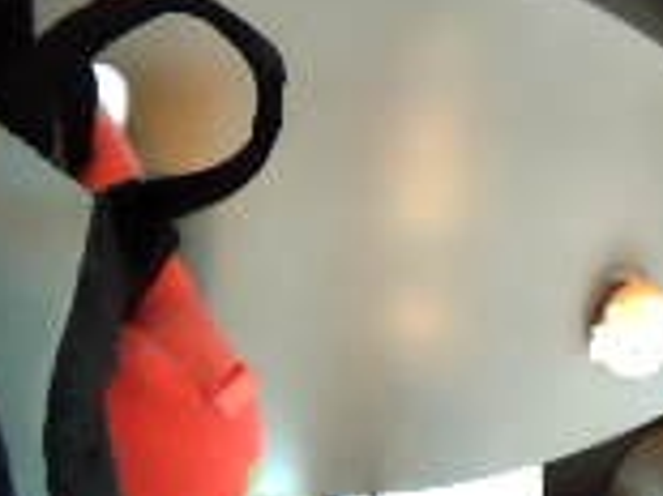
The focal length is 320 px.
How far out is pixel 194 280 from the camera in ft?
0.913

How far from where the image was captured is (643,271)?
0.257 meters

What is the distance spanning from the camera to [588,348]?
26.5 centimetres

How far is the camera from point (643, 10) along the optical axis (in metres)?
0.749
